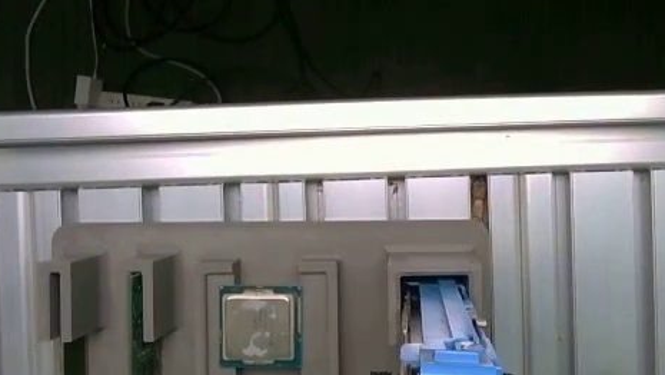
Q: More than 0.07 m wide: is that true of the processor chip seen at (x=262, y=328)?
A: no
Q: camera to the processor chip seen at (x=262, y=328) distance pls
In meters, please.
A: Its depth is about 0.254 m.
